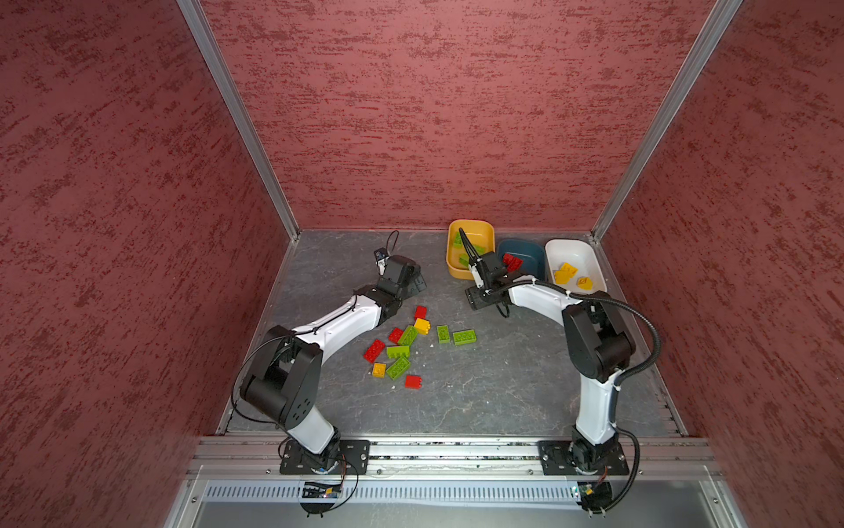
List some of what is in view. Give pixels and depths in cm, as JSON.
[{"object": "small orange lego brick", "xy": [379, 370], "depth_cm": 88.3}, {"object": "small green lego brick", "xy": [443, 333], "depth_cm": 94.7}]
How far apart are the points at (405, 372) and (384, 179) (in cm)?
62.8
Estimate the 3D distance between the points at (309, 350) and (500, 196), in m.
0.875
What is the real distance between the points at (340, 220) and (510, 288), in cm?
78.7
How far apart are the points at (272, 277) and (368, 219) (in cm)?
40.3
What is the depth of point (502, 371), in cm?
89.7
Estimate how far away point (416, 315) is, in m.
1.004
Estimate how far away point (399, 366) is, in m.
0.883
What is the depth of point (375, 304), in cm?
62.8
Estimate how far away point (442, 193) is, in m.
1.128
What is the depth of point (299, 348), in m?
0.490
